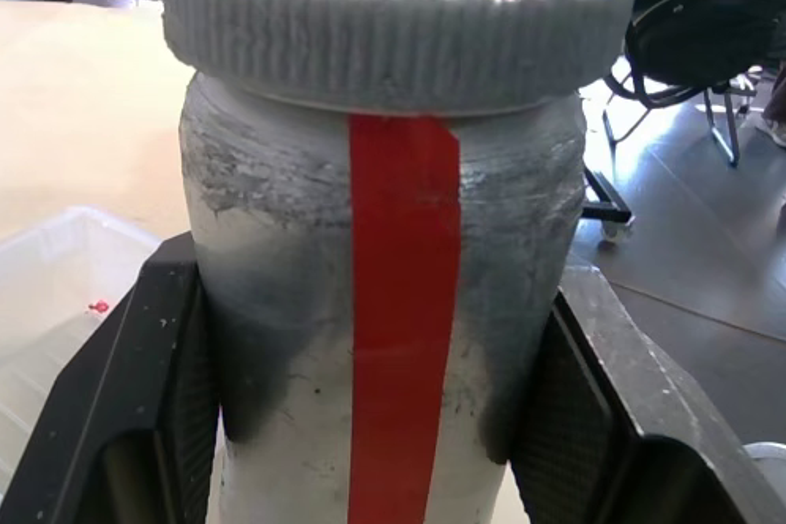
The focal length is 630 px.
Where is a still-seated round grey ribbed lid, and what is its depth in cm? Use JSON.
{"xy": [464, 68], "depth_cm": 5.3}
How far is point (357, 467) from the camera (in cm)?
7.2
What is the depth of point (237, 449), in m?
0.083
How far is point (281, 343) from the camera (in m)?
0.066
